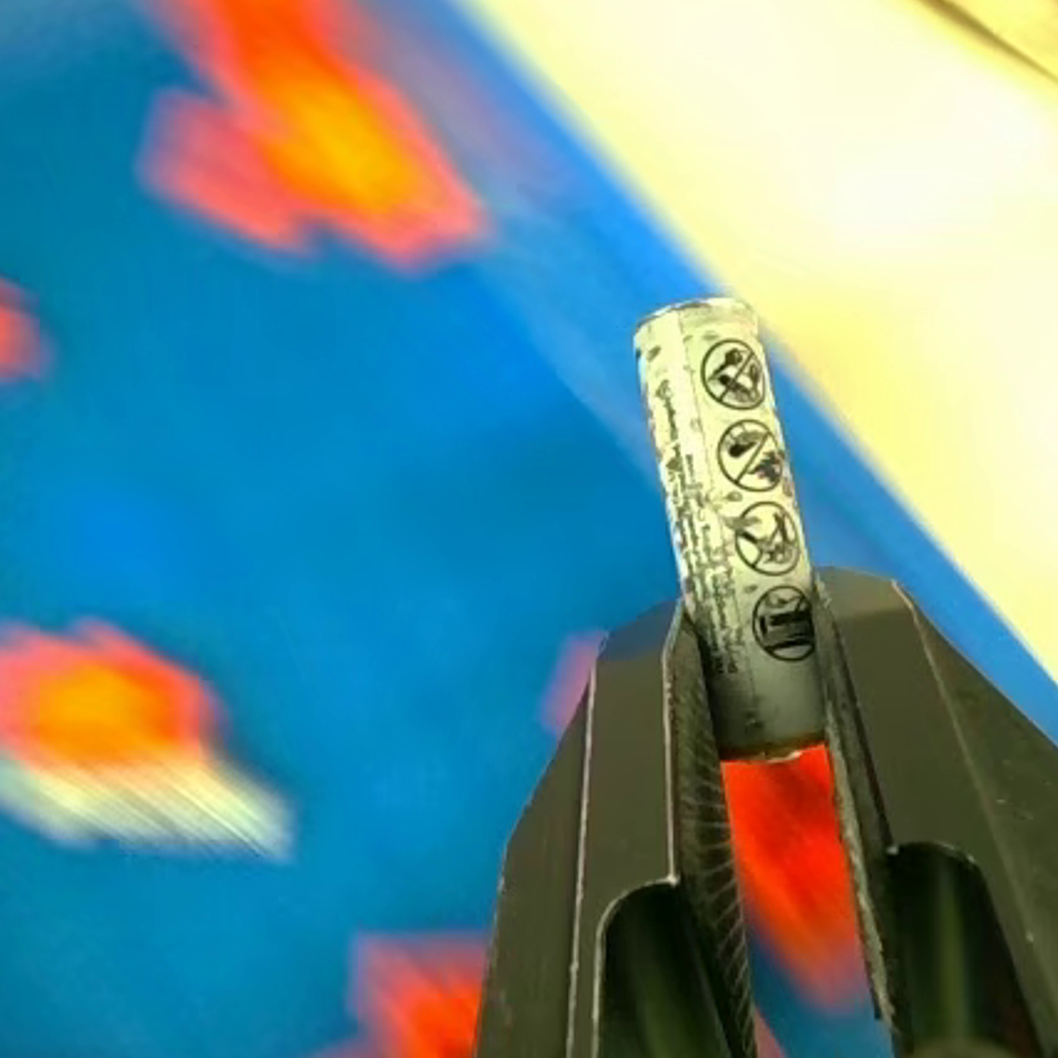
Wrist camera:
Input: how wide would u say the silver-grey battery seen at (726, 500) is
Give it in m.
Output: Roughly 0.013 meters.
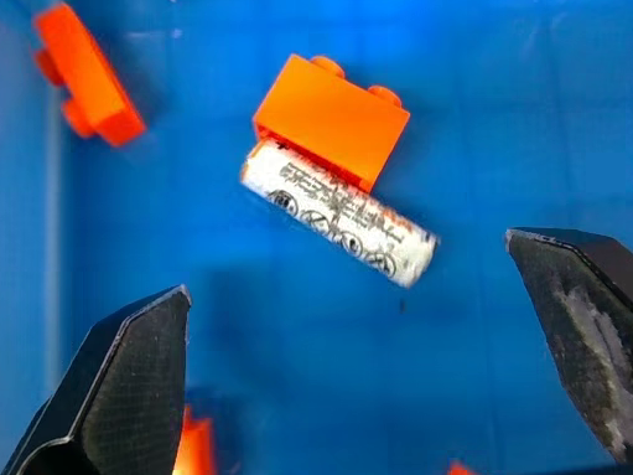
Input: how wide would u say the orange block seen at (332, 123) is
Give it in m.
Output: Roughly 0.021 meters.
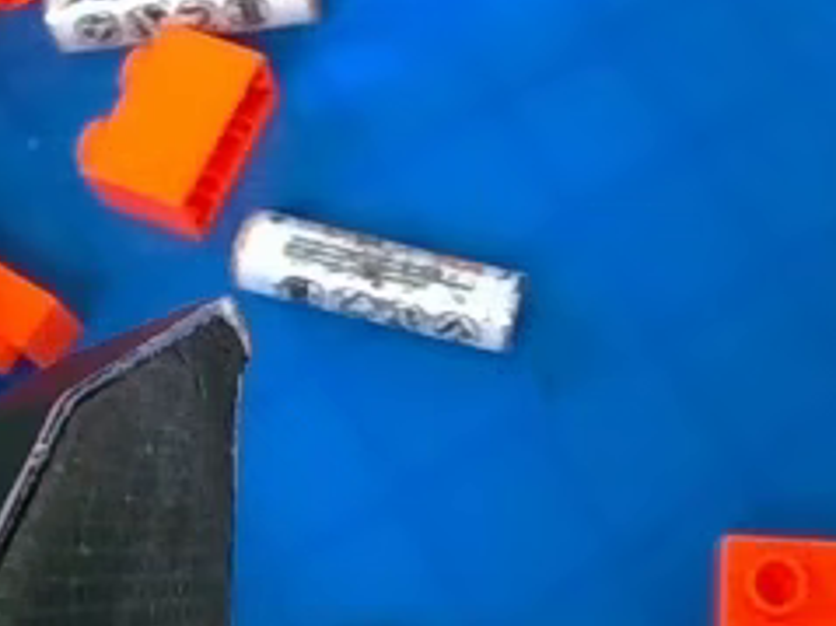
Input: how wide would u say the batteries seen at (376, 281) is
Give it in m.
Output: Roughly 0.013 meters.
